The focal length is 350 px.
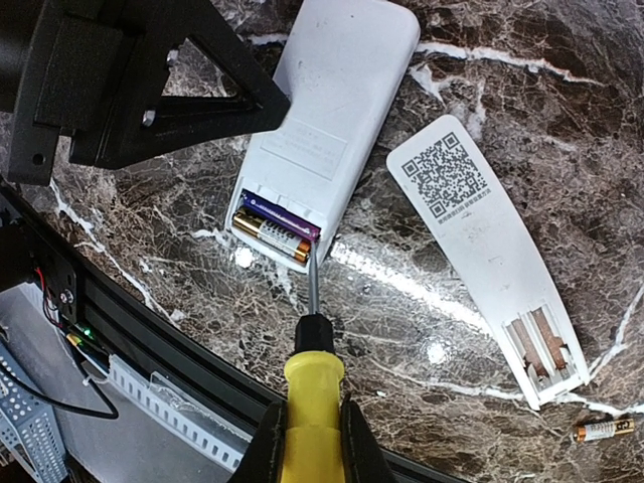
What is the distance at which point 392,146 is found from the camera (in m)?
0.15

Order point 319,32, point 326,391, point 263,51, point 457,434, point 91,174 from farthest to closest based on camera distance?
point 91,174
point 457,434
point 263,51
point 319,32
point 326,391

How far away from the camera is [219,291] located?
206 mm

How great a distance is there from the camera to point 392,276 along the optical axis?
0.17 metres

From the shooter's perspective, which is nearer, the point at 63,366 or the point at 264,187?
the point at 264,187

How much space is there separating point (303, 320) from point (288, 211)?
0.196ft

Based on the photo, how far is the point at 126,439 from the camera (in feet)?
1.04

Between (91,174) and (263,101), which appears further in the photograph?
(91,174)

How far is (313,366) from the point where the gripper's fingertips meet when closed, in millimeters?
16

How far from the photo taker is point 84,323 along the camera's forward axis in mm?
280

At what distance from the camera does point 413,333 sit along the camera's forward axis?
17.0 centimetres

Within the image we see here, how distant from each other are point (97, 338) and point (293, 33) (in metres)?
0.31

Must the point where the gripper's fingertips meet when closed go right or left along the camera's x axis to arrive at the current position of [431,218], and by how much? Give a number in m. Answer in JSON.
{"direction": "right", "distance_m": 0.047}

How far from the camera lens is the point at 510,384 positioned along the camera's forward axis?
15.9cm

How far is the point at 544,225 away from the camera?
13.4cm

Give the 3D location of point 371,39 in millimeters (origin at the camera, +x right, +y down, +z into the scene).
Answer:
(24, -82, 123)

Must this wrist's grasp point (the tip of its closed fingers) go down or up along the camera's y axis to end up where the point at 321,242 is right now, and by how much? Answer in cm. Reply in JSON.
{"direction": "up", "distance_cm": 5.2}

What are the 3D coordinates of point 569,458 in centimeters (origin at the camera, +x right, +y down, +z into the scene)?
(17.2, 14.5, 15.5)

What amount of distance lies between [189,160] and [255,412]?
176mm

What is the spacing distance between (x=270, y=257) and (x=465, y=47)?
0.14 m

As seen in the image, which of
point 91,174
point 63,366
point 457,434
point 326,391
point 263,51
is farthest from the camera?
point 63,366

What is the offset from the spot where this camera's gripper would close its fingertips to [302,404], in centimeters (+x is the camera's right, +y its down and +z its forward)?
(-0.3, -0.8, -0.8)

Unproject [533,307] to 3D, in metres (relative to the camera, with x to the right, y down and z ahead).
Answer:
(0.095, 0.028, 0.126)

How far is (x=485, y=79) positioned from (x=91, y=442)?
0.59 metres

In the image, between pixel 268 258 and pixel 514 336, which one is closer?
pixel 514 336

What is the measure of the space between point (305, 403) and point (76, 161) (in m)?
0.10

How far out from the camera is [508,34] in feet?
0.38
